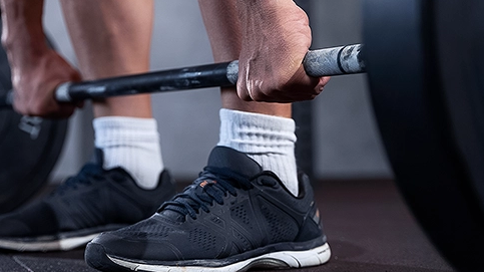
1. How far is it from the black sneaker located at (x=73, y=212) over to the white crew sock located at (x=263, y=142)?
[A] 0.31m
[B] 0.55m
[A]
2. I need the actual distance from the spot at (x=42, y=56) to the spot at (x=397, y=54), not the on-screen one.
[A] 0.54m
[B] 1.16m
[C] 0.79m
[C]
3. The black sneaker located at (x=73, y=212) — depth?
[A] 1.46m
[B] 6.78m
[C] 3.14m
[A]
